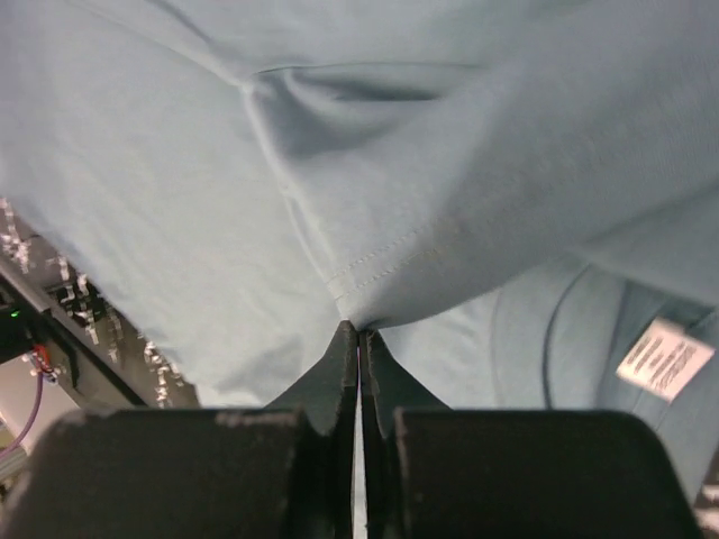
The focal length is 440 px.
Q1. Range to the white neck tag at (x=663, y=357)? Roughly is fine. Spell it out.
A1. Sixteen centimetres.

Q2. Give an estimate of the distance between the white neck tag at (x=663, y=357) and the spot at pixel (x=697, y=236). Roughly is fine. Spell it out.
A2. Five centimetres.

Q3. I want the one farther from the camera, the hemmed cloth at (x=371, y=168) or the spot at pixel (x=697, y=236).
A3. The hemmed cloth at (x=371, y=168).

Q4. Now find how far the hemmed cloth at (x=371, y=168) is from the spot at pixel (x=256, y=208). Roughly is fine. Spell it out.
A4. Ten centimetres.

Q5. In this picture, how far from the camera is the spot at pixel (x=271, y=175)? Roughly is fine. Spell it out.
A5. Twenty-four centimetres.

